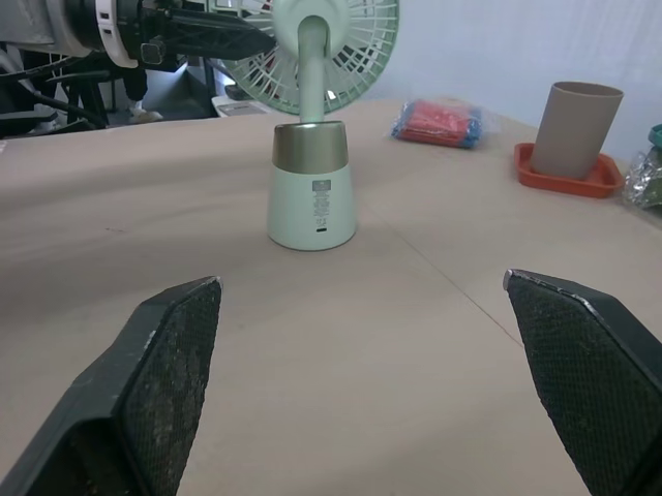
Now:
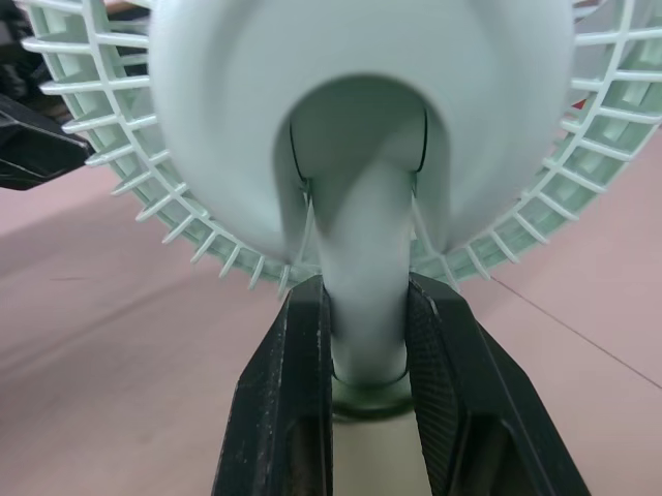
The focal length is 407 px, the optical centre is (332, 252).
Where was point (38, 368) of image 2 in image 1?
[76, 284]
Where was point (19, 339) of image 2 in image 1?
[63, 260]
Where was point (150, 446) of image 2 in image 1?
hidden
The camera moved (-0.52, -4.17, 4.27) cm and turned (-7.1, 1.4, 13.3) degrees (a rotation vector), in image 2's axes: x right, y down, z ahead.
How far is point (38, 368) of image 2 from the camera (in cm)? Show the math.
Same point in image 1: (76, 284)
Lens distortion: small
With the camera's turn undone = (76, 284) rotated by (7.1, -1.4, -13.3) degrees = (73, 293)
Disparity in y = 293 − 368 = -75 px
Pixels from centre = 293 − 252 = 41 px
Depth = (focal length × move down − pixels from centre × move ahead) / disparity = (407 × (-4.17) − 41 × 4.27) / (-75) = (-1697.19 − 175.07) / (-75) = -1872.26 / (-75) = 25.0 cm
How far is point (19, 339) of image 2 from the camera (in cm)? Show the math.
Same point in image 1: (63, 260)
Lens distortion: small
With the camera's turn undone = (63, 260) rotated by (7.1, -1.4, -13.3) degrees = (53, 273)
Disparity in y = 273 − 339 = -66 px
Pixels from centre = 273 − 252 = 21 px
Depth = (focal length × move down − pixels from centre × move ahead) / disparity = (407 × (-4.17) − 21 × 4.27) / (-66) = (-1697.19 − 89.67) / (-66) = -1786.86 / (-66) = 27.1 cm
